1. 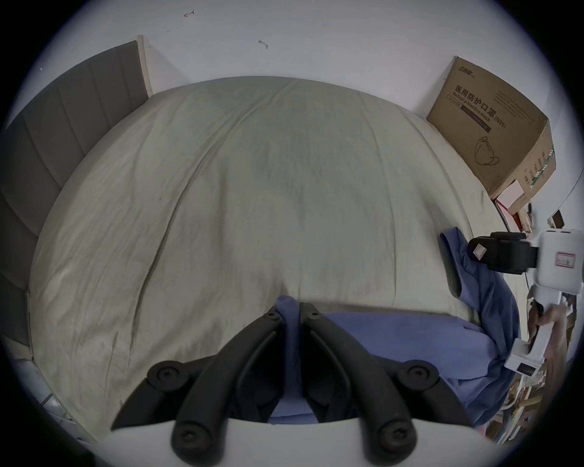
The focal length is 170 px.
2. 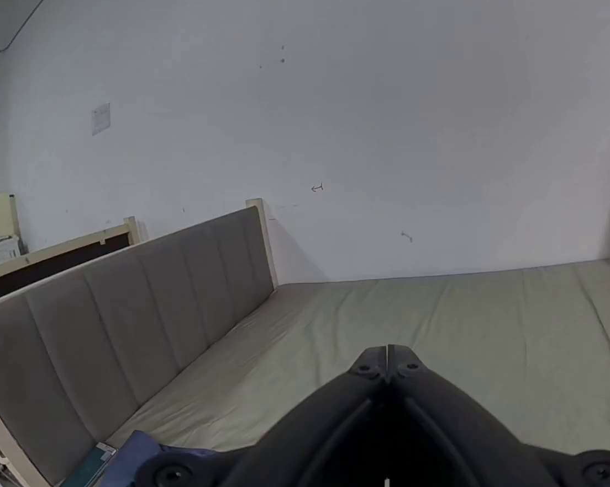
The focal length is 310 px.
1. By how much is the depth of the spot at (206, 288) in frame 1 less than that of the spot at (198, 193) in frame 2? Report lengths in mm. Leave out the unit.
1320
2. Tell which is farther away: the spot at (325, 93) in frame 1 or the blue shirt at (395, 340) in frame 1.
spot at (325, 93) in frame 1
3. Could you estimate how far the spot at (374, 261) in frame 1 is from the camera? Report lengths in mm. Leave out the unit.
169
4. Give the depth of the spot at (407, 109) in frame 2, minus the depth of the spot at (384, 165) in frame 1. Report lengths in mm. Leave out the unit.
758
